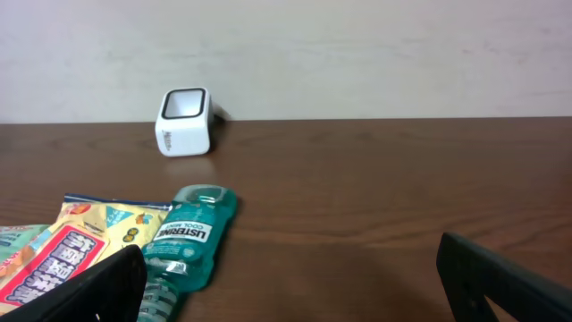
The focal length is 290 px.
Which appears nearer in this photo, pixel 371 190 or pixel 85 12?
pixel 371 190

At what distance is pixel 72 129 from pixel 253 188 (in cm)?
48.4

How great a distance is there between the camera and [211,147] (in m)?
0.523

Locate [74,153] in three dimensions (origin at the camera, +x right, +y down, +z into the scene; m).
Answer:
(-0.387, -0.012, 0.533)

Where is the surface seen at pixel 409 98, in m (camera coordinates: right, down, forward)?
(0.246, -0.119, 0.562)

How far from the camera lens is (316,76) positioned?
0.558 meters

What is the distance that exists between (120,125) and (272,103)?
0.342 metres

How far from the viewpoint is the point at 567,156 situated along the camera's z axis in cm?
43.9

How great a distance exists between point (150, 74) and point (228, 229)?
41.1 centimetres

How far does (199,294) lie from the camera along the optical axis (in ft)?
0.896

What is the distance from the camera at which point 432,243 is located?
310 millimetres

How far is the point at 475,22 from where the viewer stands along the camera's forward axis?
1.588ft

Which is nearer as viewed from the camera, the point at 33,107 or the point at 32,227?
the point at 32,227

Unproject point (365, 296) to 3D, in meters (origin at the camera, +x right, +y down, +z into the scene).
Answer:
(0.075, 0.124, 0.262)

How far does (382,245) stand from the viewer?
1.023 ft

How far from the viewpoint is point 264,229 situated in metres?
0.343

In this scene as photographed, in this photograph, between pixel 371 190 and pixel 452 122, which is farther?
pixel 452 122

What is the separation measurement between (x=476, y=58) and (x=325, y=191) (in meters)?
0.382

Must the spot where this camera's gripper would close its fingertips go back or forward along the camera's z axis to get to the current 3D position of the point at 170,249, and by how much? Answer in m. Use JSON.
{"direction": "forward", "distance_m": 0.168}

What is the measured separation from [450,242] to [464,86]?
0.559 meters

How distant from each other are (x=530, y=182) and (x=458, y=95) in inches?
8.63

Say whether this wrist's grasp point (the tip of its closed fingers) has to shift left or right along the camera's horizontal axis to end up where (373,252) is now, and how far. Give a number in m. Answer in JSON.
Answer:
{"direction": "right", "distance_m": 0.095}

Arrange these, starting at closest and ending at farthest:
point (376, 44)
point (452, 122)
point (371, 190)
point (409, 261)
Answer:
1. point (409, 261)
2. point (371, 190)
3. point (376, 44)
4. point (452, 122)

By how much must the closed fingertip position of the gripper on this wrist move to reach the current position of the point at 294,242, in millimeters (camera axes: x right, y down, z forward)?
(13, 57, 228)

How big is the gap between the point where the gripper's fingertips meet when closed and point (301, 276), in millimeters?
207

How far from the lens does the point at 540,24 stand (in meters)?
0.476

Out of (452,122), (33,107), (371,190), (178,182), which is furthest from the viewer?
(33,107)
